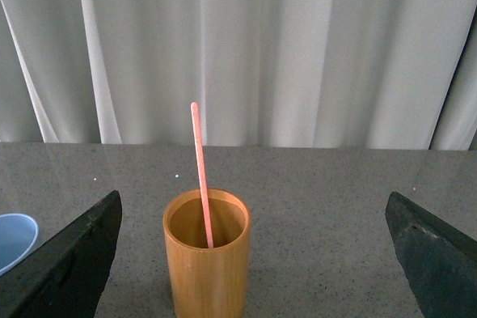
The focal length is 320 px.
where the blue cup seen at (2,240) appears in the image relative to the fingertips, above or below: below
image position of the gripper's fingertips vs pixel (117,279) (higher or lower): higher
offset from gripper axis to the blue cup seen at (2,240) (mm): 246 to the left / 210 down
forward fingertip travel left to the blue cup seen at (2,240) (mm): 162
